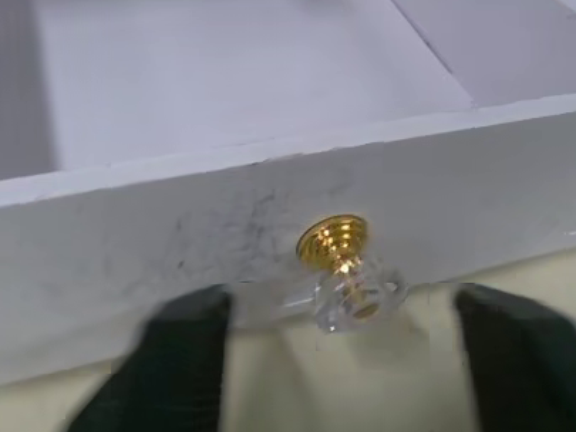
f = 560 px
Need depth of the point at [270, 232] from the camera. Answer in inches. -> That's 3.6 inches.
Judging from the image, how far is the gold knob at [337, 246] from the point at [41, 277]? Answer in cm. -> Looks like 4.7 centimetres.
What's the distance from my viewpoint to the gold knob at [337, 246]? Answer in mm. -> Roughly 95 millimetres from the viewpoint.
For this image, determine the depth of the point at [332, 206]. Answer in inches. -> I'd say 3.6 inches.
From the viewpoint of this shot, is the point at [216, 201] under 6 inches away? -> yes
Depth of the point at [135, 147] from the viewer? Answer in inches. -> Roughly 5.5 inches from the viewpoint.
